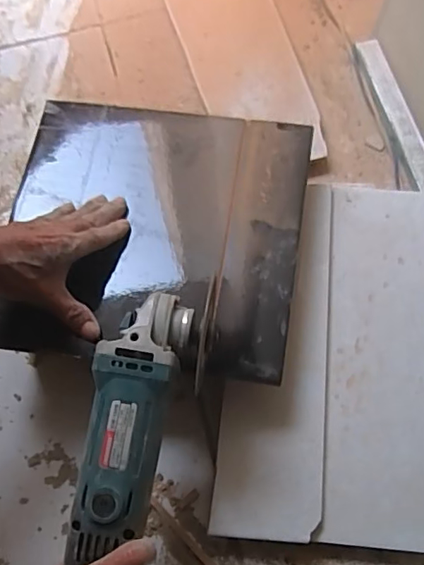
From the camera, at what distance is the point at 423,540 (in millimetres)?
425

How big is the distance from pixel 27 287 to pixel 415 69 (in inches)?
22.31

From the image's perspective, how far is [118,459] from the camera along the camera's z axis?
360 mm

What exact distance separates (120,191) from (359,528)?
41.4cm

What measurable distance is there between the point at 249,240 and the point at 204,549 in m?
0.312

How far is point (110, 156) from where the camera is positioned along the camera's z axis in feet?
1.940

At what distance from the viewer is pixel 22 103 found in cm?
77.0

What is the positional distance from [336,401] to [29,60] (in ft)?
2.096

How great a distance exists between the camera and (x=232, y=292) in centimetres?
50.9

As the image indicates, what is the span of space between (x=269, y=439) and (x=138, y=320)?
0.589 ft

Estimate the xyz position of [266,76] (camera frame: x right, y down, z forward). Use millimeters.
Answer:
(73, -250, 754)

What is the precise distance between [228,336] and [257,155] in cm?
21.2

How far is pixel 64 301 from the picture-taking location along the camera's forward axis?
475 mm

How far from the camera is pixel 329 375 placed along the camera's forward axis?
1.690 feet

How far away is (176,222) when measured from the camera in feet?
1.824

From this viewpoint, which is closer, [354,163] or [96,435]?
[96,435]

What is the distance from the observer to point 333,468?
1.532 feet

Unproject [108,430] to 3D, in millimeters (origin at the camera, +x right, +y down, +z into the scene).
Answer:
(-77, 115, 369)

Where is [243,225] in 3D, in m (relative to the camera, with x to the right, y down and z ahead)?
(0.033, -0.048, 0.545)
